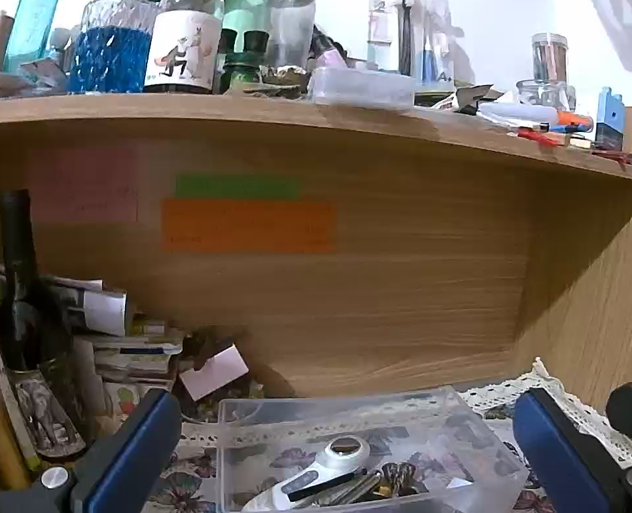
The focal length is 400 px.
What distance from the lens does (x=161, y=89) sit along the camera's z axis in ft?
0.81

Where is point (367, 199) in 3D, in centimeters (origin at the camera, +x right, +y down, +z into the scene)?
(6.3, -7.1, 49.2)

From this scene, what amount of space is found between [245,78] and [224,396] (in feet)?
1.09

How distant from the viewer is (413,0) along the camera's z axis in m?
0.40

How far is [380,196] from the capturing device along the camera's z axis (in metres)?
0.49

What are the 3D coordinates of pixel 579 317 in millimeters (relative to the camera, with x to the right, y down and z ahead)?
(359, 80, 461)

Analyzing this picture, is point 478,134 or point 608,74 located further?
point 608,74

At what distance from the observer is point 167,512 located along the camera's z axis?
0.29 m

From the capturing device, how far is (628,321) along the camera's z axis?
1.241ft

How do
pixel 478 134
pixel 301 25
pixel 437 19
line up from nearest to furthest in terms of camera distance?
pixel 478 134, pixel 301 25, pixel 437 19

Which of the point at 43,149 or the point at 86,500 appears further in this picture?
the point at 43,149

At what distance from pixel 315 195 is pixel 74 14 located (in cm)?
38.9

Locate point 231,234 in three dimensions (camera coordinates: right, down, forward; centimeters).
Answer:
(-9.8, -2.6, 46.4)

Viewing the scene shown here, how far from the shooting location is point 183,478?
34.1 cm

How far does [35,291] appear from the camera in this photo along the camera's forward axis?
26.4 centimetres

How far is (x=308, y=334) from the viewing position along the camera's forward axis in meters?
0.52

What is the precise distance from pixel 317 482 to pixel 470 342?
35.4cm

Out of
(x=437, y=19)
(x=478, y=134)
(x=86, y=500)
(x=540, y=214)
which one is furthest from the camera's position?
(x=540, y=214)

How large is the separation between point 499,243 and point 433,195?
13.8 centimetres

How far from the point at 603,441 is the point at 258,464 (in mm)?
437

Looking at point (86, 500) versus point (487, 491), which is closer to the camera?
point (86, 500)

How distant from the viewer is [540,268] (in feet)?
1.78

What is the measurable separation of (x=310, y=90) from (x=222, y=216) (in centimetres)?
24.8
